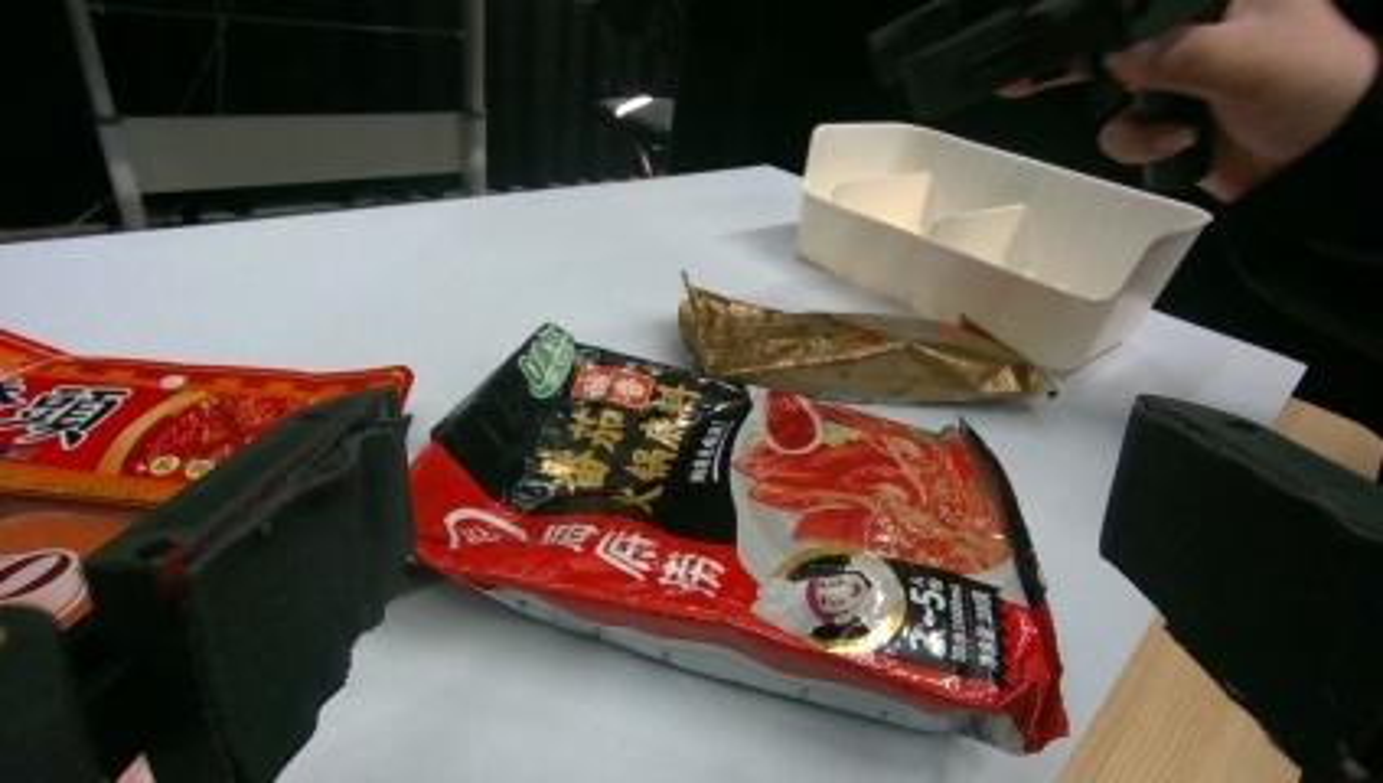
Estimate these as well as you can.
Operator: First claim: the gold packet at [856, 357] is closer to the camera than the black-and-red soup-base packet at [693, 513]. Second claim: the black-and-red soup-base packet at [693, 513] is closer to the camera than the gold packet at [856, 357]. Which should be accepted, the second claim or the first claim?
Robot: The second claim
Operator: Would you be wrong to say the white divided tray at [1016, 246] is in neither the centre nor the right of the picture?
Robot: Yes
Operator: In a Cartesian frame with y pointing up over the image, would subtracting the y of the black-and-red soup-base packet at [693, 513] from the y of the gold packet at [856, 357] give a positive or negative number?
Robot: Positive
